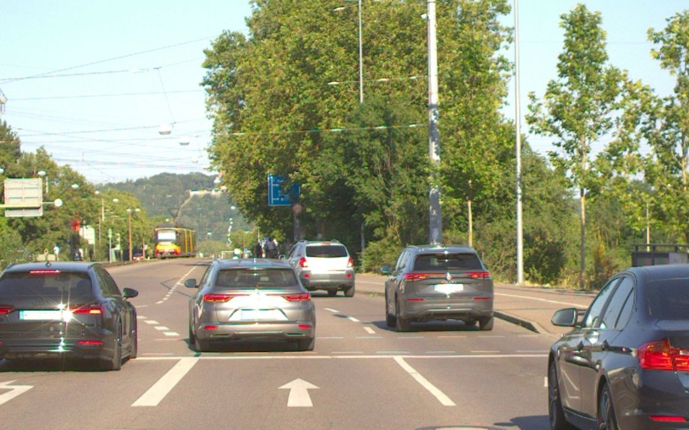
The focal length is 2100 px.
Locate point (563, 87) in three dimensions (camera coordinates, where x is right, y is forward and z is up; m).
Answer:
(6.55, 62.80, 3.78)

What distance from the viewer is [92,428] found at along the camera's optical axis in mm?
18262

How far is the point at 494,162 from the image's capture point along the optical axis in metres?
73.4

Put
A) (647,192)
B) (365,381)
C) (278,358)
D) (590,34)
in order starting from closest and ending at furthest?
(365,381) → (278,358) → (647,192) → (590,34)

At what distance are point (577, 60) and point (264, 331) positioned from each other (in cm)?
3357

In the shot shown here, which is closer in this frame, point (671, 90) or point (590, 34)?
point (671, 90)

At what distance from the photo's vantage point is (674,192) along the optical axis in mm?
52535

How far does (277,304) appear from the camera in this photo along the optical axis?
31.0 meters

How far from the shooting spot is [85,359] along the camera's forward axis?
2683 centimetres

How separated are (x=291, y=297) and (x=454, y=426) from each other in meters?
12.8

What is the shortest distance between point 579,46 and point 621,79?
171 cm

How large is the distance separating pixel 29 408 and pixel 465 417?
4.36 meters

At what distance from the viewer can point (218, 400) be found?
21832mm

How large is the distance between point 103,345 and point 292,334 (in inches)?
205

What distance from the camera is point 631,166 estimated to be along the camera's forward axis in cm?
6267

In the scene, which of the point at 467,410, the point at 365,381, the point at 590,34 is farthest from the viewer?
the point at 590,34

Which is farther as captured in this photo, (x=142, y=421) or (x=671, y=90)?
(x=671, y=90)

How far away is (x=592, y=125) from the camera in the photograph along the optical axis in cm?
6122

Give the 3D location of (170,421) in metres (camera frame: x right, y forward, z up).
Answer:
(-1.58, 19.06, -1.86)

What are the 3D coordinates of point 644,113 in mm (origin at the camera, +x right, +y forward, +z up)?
(8976, 62841, 3029)

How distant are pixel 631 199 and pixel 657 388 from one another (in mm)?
49302

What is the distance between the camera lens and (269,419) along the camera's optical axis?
754 inches

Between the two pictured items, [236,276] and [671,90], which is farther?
[671,90]
